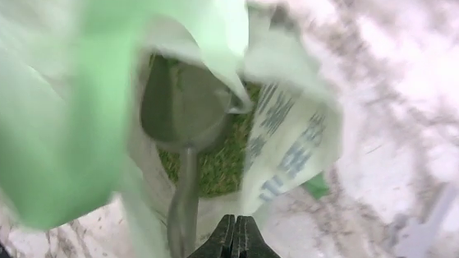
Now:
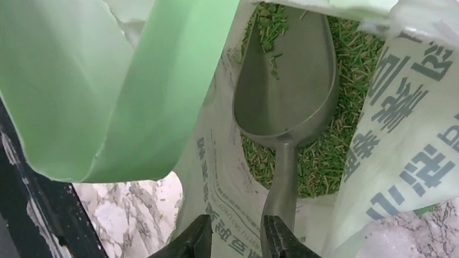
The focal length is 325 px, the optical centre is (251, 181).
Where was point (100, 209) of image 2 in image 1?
[15, 233]
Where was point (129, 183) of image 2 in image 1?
hidden
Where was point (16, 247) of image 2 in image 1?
out of view
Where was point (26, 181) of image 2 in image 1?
out of view
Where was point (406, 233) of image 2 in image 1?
[308, 216]
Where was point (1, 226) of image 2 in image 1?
out of view
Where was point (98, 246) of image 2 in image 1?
out of view
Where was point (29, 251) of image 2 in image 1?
out of view
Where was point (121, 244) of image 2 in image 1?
out of view
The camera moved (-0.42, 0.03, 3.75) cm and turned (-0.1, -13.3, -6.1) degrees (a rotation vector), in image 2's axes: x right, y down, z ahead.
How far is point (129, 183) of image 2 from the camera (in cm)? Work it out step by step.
Match in image 1: hidden, so can't triangulate
Estimated depth ≈ 39.9 cm
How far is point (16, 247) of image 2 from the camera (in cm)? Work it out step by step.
Match in image 1: out of view, so can't triangulate
Estimated depth ≈ 44.8 cm
